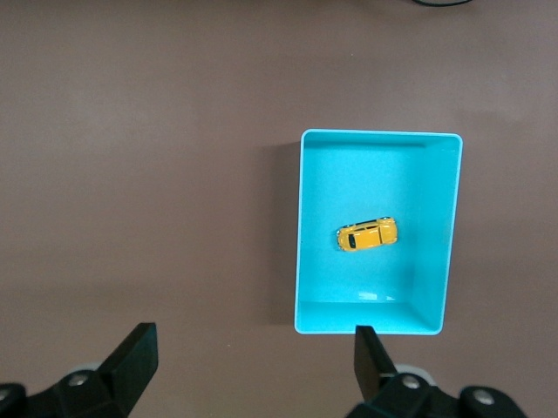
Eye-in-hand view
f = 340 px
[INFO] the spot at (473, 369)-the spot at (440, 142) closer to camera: The spot at (440, 142)
